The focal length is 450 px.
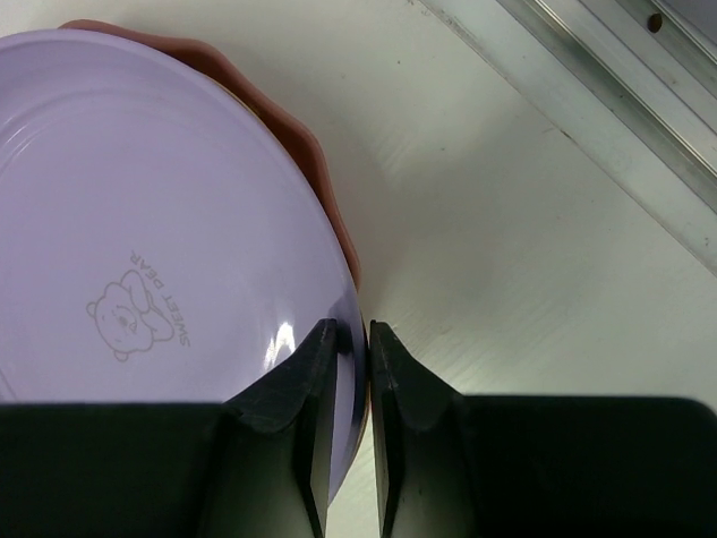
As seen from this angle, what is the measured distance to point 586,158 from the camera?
0.537ft

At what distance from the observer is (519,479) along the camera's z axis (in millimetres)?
30

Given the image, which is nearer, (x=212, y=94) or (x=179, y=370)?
(x=212, y=94)

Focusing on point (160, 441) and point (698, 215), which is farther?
point (698, 215)

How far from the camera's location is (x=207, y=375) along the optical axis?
16.9 cm

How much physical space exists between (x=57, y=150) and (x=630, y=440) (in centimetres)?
18.7

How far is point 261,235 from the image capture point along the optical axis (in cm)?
15.1

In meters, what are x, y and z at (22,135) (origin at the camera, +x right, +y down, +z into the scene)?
(-0.122, -0.048, 0.158)

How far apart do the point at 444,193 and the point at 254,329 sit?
8.9 centimetres

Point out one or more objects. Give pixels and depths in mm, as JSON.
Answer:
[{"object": "round pastel purple plate", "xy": [143, 224], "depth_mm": 160}, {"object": "reddish-brown scalloped plate", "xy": [317, 168], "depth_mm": 176}]

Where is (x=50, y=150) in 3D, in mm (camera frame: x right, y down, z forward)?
(-111, -43, 157)

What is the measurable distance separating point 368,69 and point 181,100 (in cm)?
6.9

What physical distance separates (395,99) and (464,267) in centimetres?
7.1

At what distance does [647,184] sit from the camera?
0.16 metres

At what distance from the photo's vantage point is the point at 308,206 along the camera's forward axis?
0.14 meters

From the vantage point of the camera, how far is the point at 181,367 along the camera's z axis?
170mm

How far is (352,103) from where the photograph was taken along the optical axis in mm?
172

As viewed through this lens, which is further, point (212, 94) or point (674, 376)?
point (674, 376)
